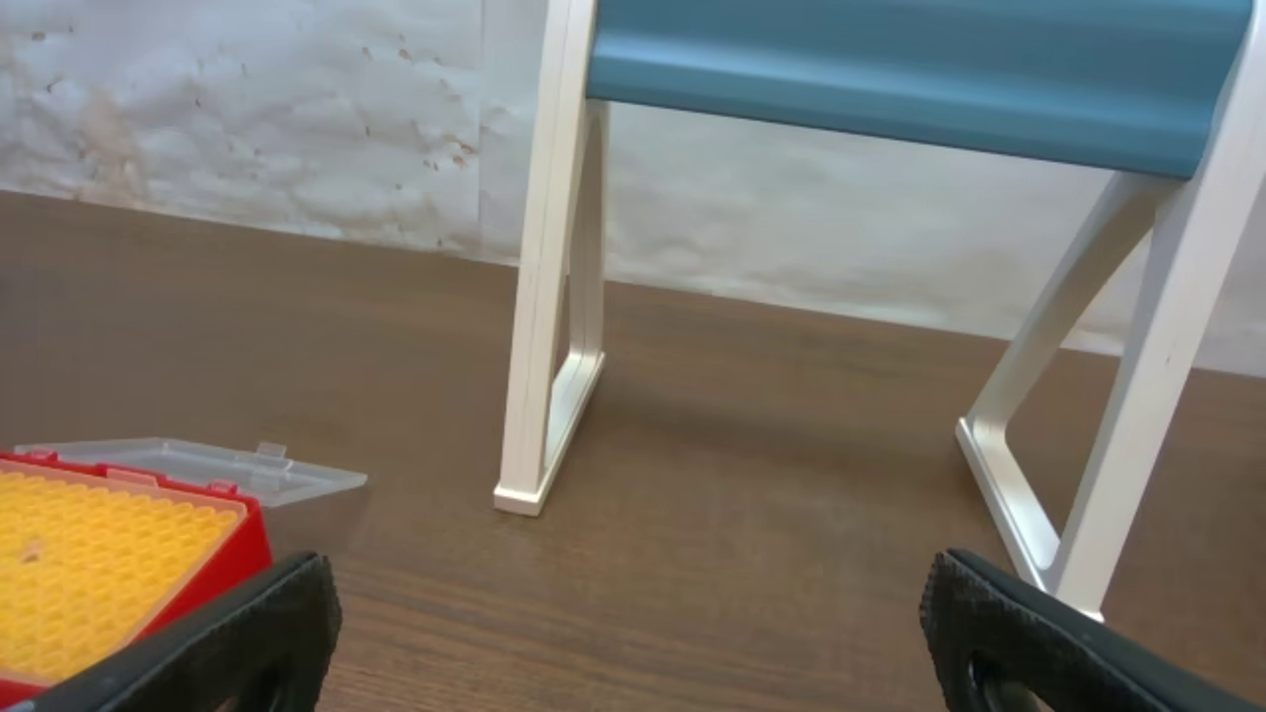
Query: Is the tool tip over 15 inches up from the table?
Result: Nope.
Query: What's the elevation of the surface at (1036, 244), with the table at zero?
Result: ~3.5 inches.
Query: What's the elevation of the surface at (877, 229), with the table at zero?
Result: ~3.3 inches.
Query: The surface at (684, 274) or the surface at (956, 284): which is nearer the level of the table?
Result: The surface at (684, 274).
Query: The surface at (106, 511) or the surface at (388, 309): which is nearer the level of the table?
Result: The surface at (388, 309).
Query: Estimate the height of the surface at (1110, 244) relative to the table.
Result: ~6.6 inches.
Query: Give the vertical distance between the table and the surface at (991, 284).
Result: ~1.9 inches.
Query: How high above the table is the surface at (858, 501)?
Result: ~0.0 inches.
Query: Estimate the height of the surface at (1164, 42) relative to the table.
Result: ~10.0 inches.
